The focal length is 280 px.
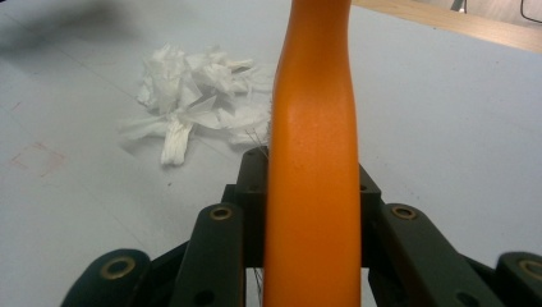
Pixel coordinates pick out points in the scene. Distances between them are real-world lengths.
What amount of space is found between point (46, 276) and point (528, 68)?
1.533 feet

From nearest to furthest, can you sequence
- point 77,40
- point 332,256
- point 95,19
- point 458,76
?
1. point 332,256
2. point 458,76
3. point 77,40
4. point 95,19

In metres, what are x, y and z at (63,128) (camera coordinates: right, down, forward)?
(-0.203, -0.024, 0.269)

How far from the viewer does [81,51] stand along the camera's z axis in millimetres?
350

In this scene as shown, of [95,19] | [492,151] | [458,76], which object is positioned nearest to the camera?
[492,151]

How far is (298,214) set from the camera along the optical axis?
2.66 inches

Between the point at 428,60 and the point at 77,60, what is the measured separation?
1.356 feet

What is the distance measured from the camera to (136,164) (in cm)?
24.0

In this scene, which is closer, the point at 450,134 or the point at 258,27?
the point at 450,134

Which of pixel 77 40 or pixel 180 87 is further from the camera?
pixel 77 40

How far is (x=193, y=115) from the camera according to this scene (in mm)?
249

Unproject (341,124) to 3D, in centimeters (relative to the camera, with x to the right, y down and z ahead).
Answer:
(1.9, -0.8, 7.4)

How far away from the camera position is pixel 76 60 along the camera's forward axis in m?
0.338

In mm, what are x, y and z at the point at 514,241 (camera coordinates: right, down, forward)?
(166, 60, 188)

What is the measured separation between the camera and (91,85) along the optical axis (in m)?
0.308

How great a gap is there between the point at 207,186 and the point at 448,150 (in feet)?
0.667

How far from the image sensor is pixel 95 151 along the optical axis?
0.821 ft

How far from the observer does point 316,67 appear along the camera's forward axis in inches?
3.06

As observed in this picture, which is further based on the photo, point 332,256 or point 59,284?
point 59,284

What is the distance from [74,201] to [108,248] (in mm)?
56

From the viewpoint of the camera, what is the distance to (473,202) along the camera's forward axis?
20.5 centimetres

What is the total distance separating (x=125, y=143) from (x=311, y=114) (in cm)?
23.0

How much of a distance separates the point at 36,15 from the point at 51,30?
58 millimetres
